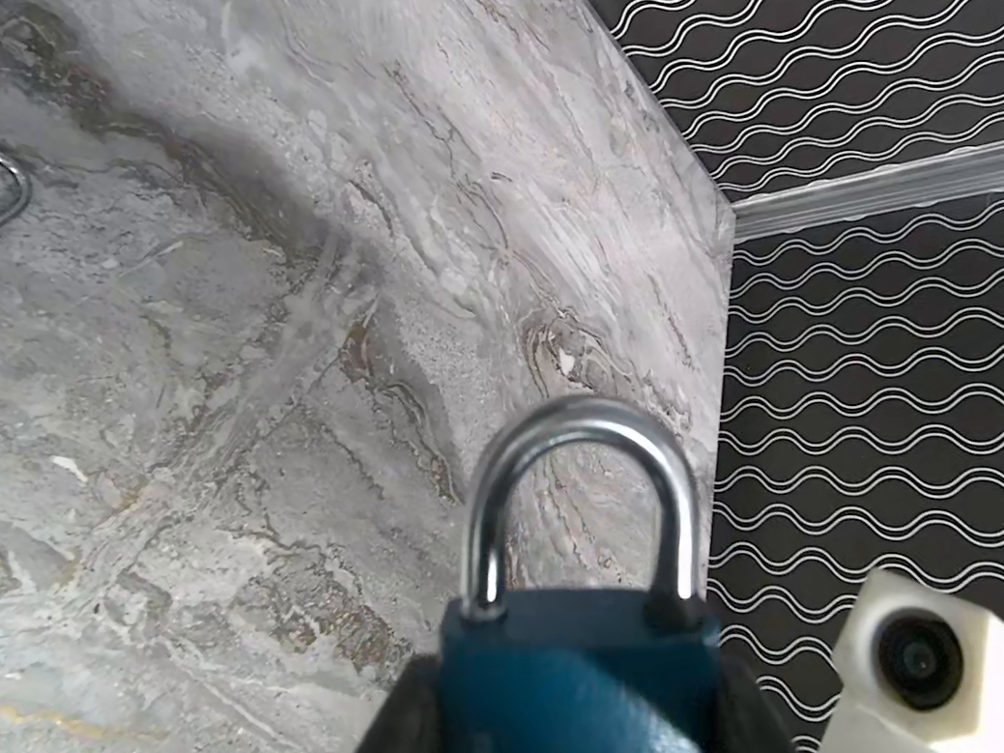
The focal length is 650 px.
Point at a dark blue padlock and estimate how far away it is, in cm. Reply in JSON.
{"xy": [575, 676], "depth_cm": 8.0}
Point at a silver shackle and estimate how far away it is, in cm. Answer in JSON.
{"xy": [582, 418], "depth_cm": 8.9}
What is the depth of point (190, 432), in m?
0.294
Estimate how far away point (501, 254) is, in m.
0.473
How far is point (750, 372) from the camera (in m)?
0.818
